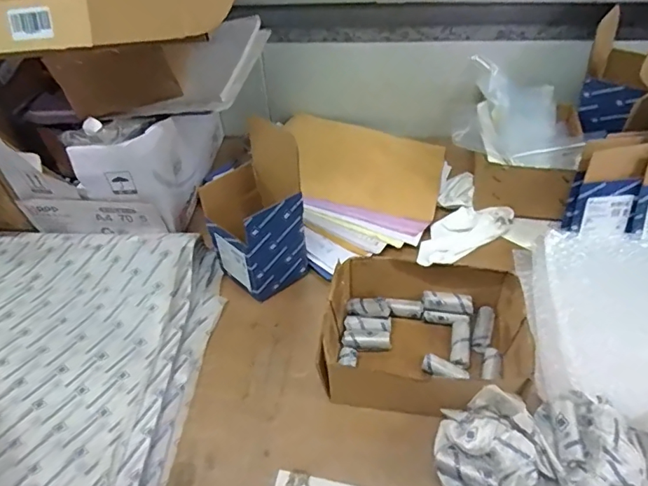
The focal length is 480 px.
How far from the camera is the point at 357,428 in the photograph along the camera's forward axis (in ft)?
1.776

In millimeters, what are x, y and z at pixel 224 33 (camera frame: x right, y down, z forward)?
(-153, -323, 741)

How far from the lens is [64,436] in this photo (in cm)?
53.4

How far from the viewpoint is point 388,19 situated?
0.786 m

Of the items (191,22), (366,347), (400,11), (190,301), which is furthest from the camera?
(400,11)

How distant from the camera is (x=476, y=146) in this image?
2.401 feet

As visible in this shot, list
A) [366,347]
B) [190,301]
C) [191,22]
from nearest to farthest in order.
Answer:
[191,22], [366,347], [190,301]

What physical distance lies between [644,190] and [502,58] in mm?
310

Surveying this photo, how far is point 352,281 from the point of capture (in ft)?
2.058

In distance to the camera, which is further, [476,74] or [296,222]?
[476,74]

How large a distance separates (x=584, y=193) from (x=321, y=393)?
429 millimetres

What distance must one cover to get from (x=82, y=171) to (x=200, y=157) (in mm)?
202

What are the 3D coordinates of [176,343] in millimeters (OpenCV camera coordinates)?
(-192, 131, 625)

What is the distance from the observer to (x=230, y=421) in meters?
0.563

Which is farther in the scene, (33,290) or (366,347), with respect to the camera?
(33,290)

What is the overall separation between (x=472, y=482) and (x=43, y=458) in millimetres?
447

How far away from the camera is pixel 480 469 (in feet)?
1.459

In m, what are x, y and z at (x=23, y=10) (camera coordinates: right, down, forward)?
(-0.320, -0.248, 0.506)

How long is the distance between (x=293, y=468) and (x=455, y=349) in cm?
23.3

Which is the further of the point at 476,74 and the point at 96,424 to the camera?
the point at 476,74

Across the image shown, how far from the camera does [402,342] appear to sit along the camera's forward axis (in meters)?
0.618

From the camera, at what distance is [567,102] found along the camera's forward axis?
0.796 metres

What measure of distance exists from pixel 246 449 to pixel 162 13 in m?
0.472
